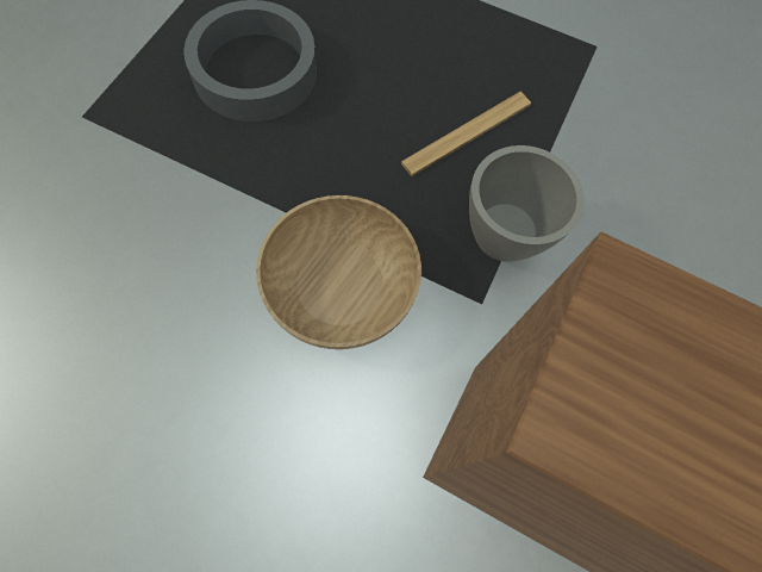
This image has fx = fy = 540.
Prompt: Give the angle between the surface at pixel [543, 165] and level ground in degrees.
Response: 85

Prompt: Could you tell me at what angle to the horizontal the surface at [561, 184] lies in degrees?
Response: 84

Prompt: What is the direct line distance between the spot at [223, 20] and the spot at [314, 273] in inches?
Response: 8.5

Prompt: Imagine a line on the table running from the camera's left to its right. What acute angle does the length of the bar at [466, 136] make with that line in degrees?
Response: 36

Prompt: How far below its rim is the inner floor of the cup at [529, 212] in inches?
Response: 1.9

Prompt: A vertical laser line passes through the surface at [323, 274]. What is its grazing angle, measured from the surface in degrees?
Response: 90

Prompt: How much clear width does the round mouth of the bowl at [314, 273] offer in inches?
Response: 3.8

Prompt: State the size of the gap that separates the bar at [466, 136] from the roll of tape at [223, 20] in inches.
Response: 3.6

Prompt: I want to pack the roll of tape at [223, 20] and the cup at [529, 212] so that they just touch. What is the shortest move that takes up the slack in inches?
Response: 5.9

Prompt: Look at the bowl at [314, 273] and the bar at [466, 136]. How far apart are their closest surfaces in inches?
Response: 2.1

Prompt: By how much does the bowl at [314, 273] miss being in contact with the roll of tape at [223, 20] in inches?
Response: 3.7

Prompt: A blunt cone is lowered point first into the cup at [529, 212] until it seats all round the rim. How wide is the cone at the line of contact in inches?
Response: 2.3

